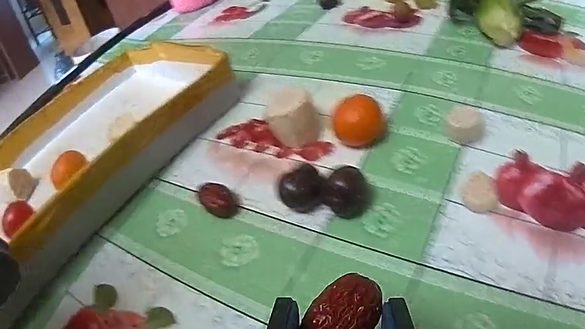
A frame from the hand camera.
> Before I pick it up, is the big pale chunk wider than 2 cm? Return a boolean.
true
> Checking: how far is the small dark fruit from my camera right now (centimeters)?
43.1 cm
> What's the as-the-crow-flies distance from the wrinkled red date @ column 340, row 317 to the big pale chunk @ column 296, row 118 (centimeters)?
17.1 cm
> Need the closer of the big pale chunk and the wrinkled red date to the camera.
the wrinkled red date
